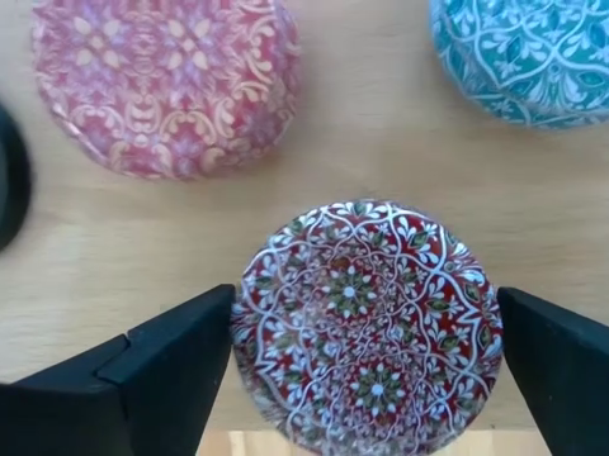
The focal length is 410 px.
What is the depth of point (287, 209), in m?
0.131
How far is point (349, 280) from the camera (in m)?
0.091
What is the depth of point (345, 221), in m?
0.089
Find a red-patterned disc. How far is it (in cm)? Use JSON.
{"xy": [168, 82], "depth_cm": 9.3}
